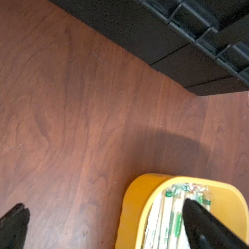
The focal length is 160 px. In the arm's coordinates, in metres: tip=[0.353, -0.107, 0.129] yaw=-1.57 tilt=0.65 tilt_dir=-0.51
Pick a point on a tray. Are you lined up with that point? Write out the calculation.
Tray: pixel (135, 205)
Where the gripper would land, going straight down: (76, 163)
Error right in the picture ≈ 0.062 m
Error up in the picture ≈ -0.042 m
Picture right, in the arm's axes = (cos(yaw), sin(yaw)) = (cos(-1.57), sin(-1.57)) = (0.001, -1.000)
Picture up, in the arm's axes = (-sin(yaw), cos(yaw)) = (1.000, 0.001)
Move = error right × picture right + error up × picture up = 0.062 × (0.001, -1.000) + (-0.042) × (1.000, 0.001) = (-0.042, -0.062) m
Goal = tip + move = (0.353, -0.107) + (-0.042, -0.062) = (0.311, -0.169) m
Distance to move = √((-0.042)² + (-0.062)²) = 0.075 m
Lined up (within 0.02 m)? 0.075 ≥ 0.02, so no
